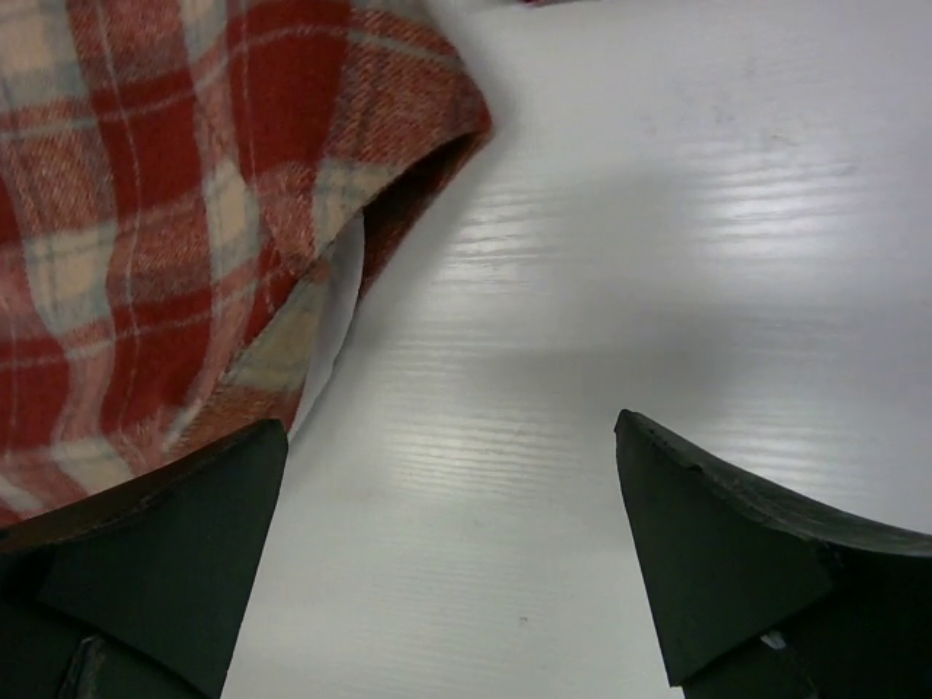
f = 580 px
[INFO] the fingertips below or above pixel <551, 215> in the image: below
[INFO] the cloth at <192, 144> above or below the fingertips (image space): above
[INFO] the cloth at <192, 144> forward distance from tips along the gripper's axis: 11.2 cm
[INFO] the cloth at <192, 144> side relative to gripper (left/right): left
